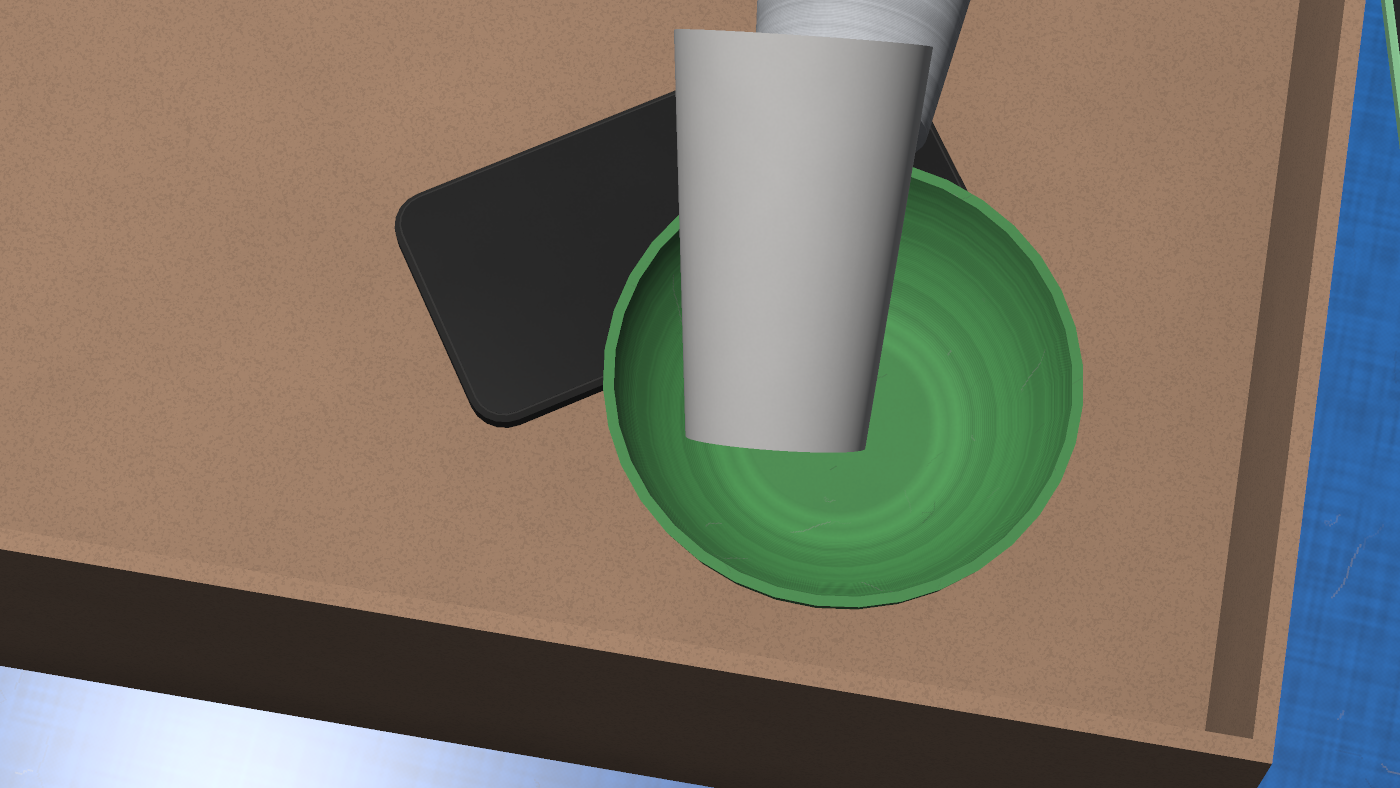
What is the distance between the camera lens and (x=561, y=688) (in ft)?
3.073

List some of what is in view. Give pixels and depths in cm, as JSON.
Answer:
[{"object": "cup", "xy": [790, 229], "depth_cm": 94.8}]

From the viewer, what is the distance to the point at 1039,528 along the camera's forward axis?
103.1 cm

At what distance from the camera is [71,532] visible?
102.9 centimetres

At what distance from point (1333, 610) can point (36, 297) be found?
384 millimetres

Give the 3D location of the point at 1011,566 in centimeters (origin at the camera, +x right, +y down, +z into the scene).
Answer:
(8.8, 4.9, 102.7)

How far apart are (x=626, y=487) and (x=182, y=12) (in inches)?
7.91

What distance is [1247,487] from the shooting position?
1.004 m

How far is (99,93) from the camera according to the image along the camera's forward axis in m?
1.076

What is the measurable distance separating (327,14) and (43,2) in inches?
3.36

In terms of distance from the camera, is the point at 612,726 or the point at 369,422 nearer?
the point at 612,726

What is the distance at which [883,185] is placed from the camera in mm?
957

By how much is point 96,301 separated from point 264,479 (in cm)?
7.5

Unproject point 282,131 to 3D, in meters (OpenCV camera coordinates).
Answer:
(-0.123, -0.078, 1.072)

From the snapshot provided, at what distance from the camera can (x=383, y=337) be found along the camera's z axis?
1050mm

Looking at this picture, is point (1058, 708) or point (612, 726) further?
point (612, 726)

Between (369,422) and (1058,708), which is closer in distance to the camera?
(1058,708)

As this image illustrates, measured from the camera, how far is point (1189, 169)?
1069mm
